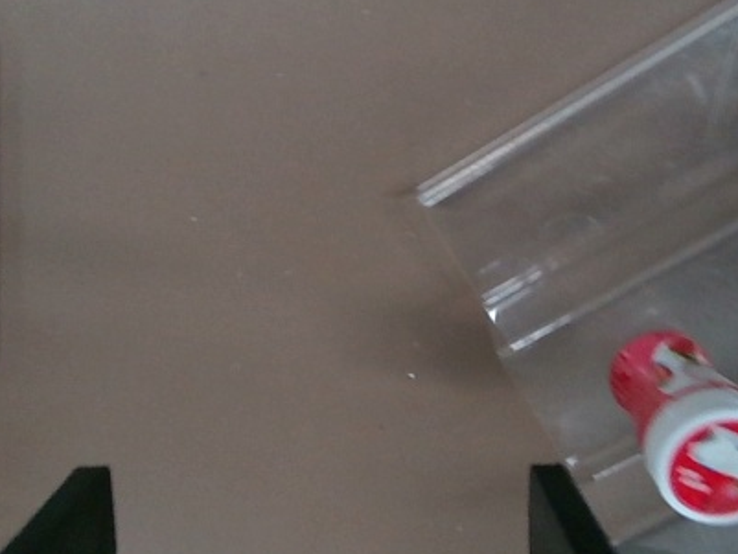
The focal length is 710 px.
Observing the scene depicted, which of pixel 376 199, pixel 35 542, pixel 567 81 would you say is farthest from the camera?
pixel 376 199

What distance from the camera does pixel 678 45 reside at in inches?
15.64

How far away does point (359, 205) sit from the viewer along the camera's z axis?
44.1cm

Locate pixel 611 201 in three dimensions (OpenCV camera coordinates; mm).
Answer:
(148, -46, 430)

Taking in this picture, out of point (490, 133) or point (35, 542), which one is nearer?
point (35, 542)

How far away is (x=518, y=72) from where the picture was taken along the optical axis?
0.41 m

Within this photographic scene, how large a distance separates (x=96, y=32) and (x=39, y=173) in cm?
9.9

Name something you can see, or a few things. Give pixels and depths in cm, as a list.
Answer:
- red-lidded bottle [700,431]: 28.7 cm

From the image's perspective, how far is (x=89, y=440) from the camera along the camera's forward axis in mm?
511

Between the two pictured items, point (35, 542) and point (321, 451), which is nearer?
point (35, 542)

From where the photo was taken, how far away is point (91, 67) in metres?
0.42

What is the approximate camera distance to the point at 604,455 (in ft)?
1.60

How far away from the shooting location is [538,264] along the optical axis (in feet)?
1.46

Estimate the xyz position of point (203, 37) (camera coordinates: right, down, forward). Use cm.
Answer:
(-9.9, -14.3, 41.3)

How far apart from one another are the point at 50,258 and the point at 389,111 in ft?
0.80

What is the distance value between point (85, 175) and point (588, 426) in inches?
14.43

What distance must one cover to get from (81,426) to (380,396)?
0.21 meters

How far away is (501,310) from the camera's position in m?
0.46
